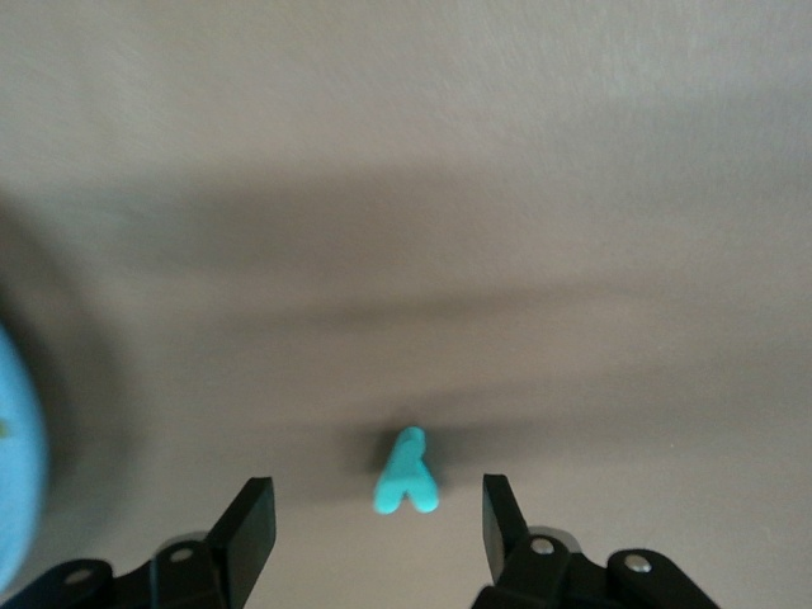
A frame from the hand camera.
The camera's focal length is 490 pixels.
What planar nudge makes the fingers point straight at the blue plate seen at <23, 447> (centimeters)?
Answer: left 11.4; up 1.8
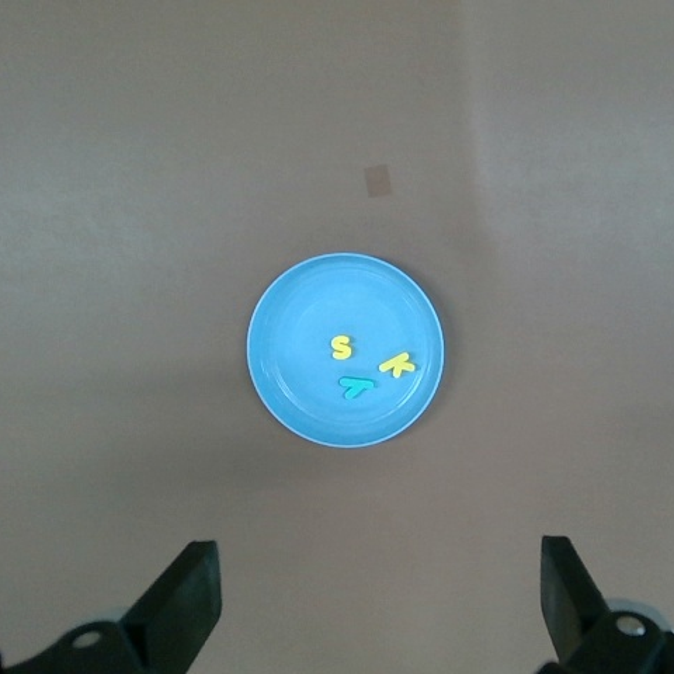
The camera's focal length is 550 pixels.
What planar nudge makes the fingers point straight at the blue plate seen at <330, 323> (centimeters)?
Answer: left 7.9; up 4.7
